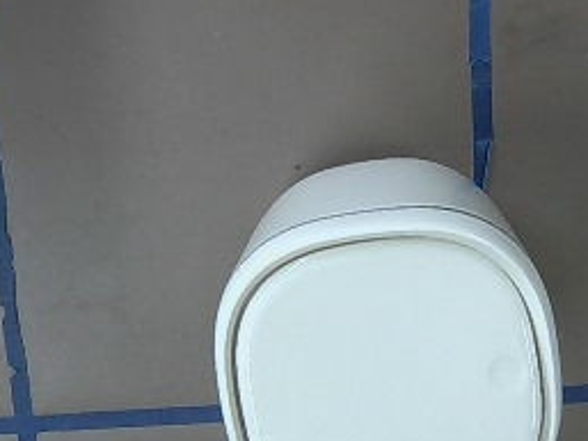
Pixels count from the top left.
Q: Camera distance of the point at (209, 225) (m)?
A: 0.536
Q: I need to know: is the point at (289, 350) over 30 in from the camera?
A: no
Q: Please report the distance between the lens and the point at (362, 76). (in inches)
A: 20.2
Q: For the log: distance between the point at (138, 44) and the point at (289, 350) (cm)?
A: 19.0
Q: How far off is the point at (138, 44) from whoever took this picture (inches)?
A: 20.3
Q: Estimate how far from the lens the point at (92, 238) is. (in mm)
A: 542
